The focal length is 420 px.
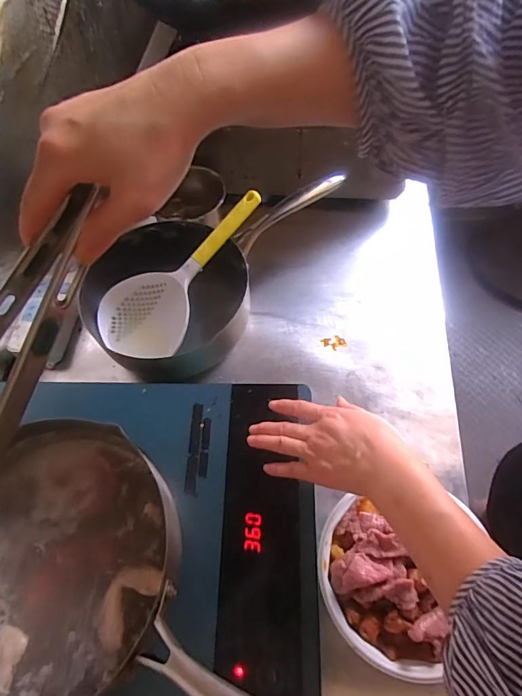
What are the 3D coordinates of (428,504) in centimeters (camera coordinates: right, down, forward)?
(12.4, 11.6, 31.4)

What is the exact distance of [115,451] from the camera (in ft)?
1.40

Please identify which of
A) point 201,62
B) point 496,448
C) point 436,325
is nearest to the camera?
point 201,62

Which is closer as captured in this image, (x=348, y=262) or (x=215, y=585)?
(x=215, y=585)

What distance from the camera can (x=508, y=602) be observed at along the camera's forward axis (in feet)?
0.82

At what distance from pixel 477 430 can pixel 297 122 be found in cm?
118.8

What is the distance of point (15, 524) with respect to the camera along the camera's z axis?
1.313 ft

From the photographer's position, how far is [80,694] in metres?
0.34

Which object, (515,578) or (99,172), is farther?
(515,578)

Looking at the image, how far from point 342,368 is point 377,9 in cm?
41.8

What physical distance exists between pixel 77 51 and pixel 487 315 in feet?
4.22

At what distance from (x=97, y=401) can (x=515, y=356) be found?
129.1cm

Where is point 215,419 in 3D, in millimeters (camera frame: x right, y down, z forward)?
(-50, 79, 469)

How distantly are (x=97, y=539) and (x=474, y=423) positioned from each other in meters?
1.14

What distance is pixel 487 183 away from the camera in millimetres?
281

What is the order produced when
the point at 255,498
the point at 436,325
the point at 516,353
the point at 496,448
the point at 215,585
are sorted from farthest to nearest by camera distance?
1. the point at 516,353
2. the point at 496,448
3. the point at 436,325
4. the point at 255,498
5. the point at 215,585

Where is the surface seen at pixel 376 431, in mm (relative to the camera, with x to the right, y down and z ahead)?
(103, 75, 378)

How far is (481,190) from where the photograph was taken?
285 mm

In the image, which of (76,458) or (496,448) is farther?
(496,448)

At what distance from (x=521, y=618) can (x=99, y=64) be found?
3.256ft

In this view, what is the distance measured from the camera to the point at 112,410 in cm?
48.1

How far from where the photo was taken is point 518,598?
0.25 m

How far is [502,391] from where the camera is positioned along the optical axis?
1285mm
